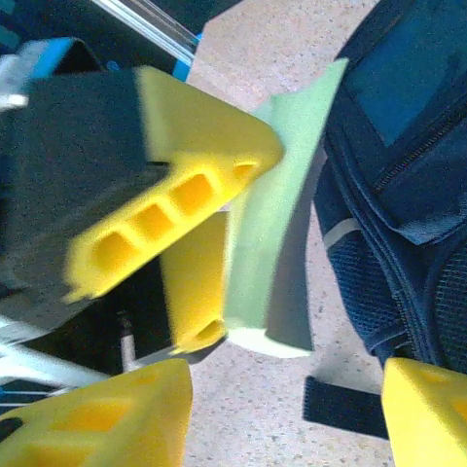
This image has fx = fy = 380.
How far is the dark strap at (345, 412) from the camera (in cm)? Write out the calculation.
Physical size ≈ 2.4 cm
Endpoints: (341, 429), (351, 390)
Size in pixels = √((351 − 341)² + (429 − 390)²) = 40 px
Distance from the camera = focal length × physical size / size in pixels = 380 × 2.4 / 40 = 22.8 cm
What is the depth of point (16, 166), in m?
0.083
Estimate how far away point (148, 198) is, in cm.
8.3
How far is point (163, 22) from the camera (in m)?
0.641
